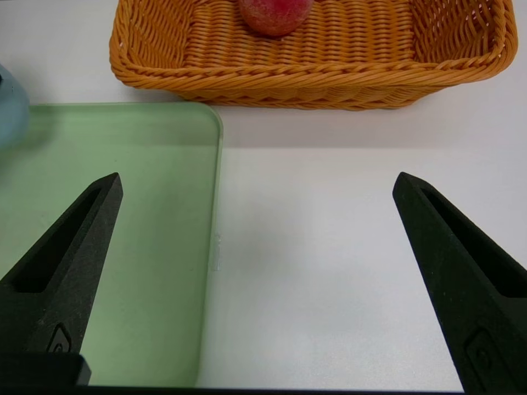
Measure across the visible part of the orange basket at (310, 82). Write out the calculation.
Real size ≈ 29.1 cm
Edge pixels: (109, 55), (515, 55)
Size in the image = 515 − 109 = 406 px
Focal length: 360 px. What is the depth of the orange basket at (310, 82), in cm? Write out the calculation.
Depth = focal length × real size ÷ size in the image = 360 × 29.1 ÷ 406 = 25.8 cm
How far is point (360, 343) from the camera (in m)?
0.269
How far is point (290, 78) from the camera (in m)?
0.256
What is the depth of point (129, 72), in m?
0.278
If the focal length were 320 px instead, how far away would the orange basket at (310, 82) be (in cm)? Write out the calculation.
Depth = focal length × real size ÷ size in the image = 320 × 29.1 ÷ 406 = 22.9 cm
